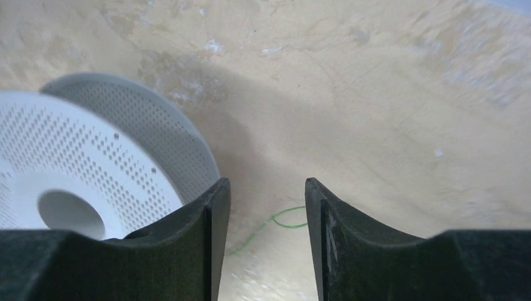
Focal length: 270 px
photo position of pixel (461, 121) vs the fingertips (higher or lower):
higher
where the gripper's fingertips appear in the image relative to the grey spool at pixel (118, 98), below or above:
below
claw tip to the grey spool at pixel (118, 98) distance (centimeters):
16
